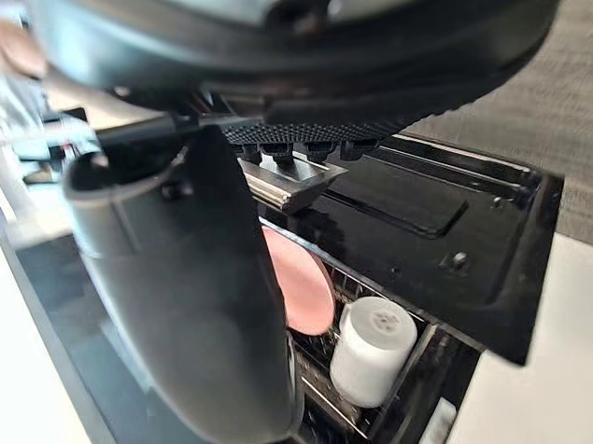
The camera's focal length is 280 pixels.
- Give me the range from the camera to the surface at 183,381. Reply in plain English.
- In this image, the depth of the surface at 183,381 is roughly 6.3 cm.
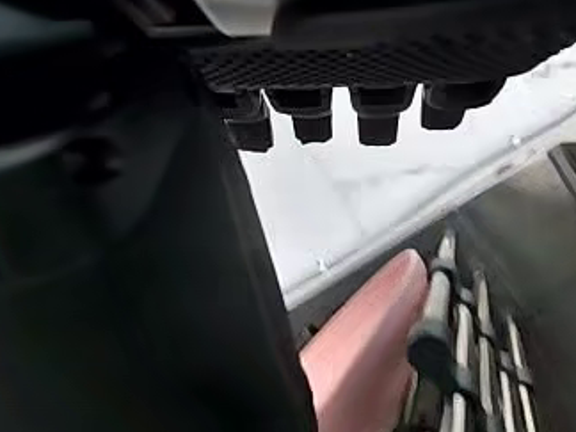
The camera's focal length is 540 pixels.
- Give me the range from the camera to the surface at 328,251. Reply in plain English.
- In this image, the depth of the surface at 328,251 is roughly 52.3 cm.
